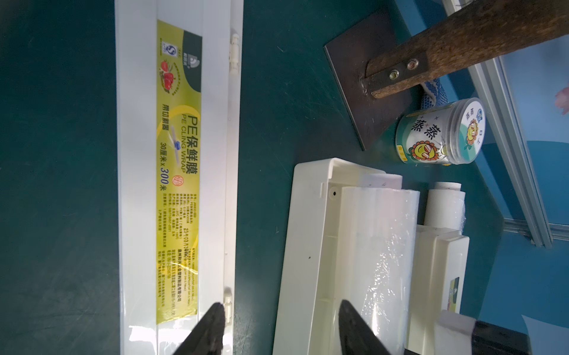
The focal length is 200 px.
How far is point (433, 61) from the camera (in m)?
0.209
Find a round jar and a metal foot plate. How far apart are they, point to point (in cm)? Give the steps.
Round jar: at (440, 132), depth ≈ 27.2 cm
Metal foot plate: at (354, 77), depth ≈ 26.8 cm
Gap in the image plane ≈ 13.7 cm
Depth gap = 27.2 - 26.8 = 0.4 cm
Total distance = sqrt(gap in the image plane^2 + depth gap^2) = sqrt(13.7^2 + 0.4^2) = 13.7 cm
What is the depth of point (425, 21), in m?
0.311
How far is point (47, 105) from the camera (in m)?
0.137
